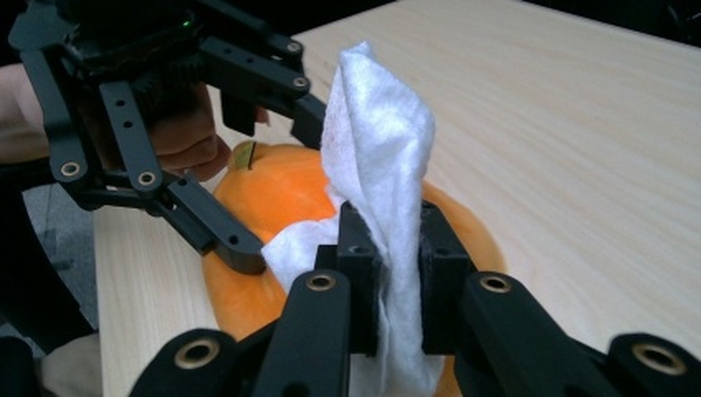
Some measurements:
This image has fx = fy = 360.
Tell me how far into the scene the spot at (75, 293) sits, measured from the camera. Report lengths in millimeters. Answer in a sentence.
The estimated depth of the spot at (75, 293) from the camera is 1074 millimetres.

I want to know how far the spot at (539, 189) is from the camera. Report lengths in millimeters. Answer in a sentence.
The scene depth at the spot at (539, 189) is 267 millimetres.

Guess how far the spot at (389, 91) is from the lens. Report lengths in millimeters. Answer in a sentence.
Measured from the camera, the spot at (389, 91) is 82 millimetres away.

How far does the camera sit from the spot at (642, 220)? Report lengths in millimeters. Answer in a sentence.
Judging by eye, the spot at (642, 220) is 237 millimetres from the camera.

Which is at less depth: the spot at (452, 283) or the spot at (212, 232)? Answer in a sentence.
Comparing how far the spot at (452, 283) and the spot at (212, 232) are from the camera, the nearer is the spot at (452, 283).

Depth reading at the spot at (364, 197)? Report lengths in millimeters. Answer in a sentence.
The picture puts the spot at (364, 197) at a depth of 86 millimetres.

What distance is there between the spot at (539, 189) and the spot at (642, 220)? Report lengths in millimeters. Answer in a sentence.
The spot at (539, 189) and the spot at (642, 220) are 65 millimetres apart.

